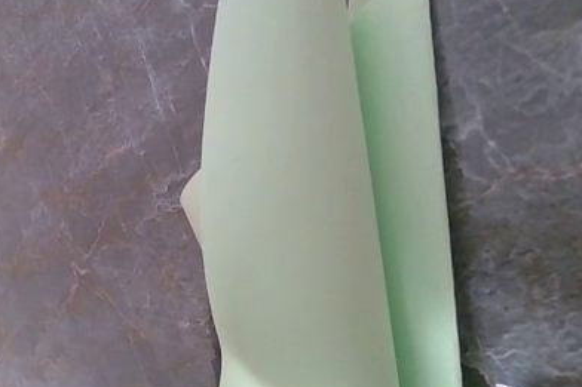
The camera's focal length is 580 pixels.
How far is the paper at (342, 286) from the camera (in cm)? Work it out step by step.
Actual size ≈ 4.2 cm
Edges: (209, 298), (450, 277)
Size in pixels = sqrt((450 - 209)^2 + (298 - 277)^2) = 242 px
Distance from the camera = focal length * actual size / size in pixels = 580 * 4.2 / 242 = 10.1 cm
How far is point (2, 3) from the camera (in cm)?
19.8
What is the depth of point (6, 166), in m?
0.23
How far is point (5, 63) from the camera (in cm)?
20.9
